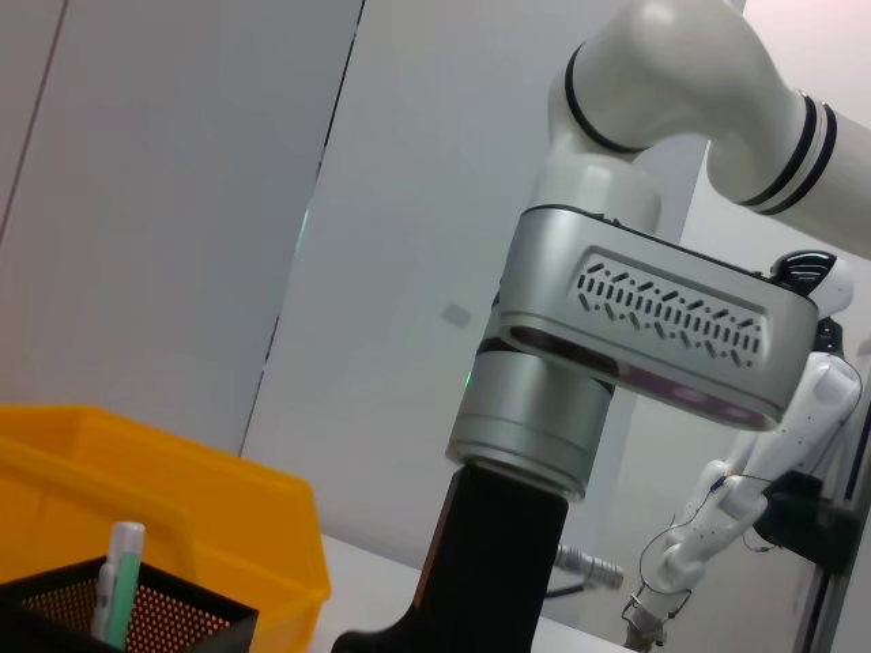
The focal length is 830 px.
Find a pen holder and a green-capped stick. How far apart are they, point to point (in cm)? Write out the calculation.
Pen holder: pixel (138, 619), depth ≈ 34.9 cm
Green-capped stick: pixel (117, 578), depth ≈ 33.7 cm
Difference in the image plane ≈ 2.1 cm
Depth difference = 34.9 - 33.7 = 1.2 cm
Distance = √(difference in the image plane² + depth difference²) = √(2.1² + 1.2²) = 2.4 cm
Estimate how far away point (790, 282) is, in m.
2.006
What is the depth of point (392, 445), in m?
0.909
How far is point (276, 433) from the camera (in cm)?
93.7
